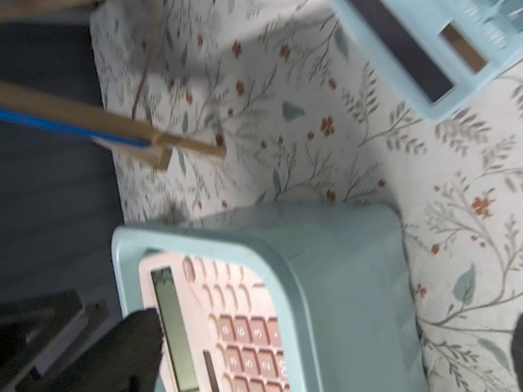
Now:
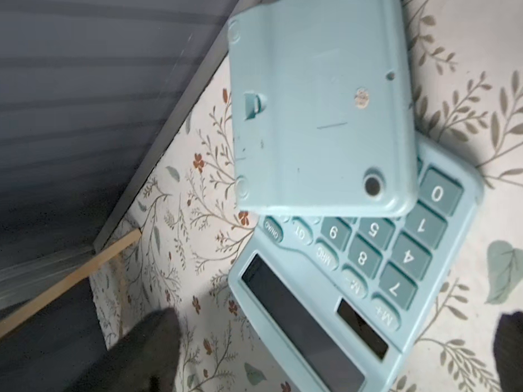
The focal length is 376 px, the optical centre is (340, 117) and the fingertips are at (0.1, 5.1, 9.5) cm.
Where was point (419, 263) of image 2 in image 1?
out of view
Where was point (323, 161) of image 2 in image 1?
out of view
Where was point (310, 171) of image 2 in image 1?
out of view
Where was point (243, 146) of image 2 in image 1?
out of view
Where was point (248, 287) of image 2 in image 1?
[352, 2]
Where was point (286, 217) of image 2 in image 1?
out of view
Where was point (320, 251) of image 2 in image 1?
out of view
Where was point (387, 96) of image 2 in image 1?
out of view
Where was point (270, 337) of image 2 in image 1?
[368, 44]
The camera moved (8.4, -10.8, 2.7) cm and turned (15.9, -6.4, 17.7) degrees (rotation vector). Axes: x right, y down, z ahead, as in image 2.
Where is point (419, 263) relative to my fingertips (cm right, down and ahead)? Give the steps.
Same point in image 1: out of view, so can't triangulate
Estimated depth ≈ 17.9 cm
Right of the camera ≈ 3.8 cm
Down from the camera ≈ 6.5 cm
Offset = (right, down, depth) − fingertips = (3.8, 6.5, 17.9) − (0.1, 5.1, 9.5) = (3.7, 1.4, 8.4) cm
Between the fingers? no
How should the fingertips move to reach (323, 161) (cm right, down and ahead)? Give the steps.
Same point in image 1: out of view, so can't triangulate
Estimated depth ≈ 19.4 cm
Right of the camera ≈ -0.9 cm
Down from the camera ≈ 2.1 cm
Offset = (right, down, depth) − fingertips = (-0.9, 2.1, 19.4) − (0.1, 5.1, 9.5) = (-1.0, -3.0, 9.9) cm
Between the fingers? no
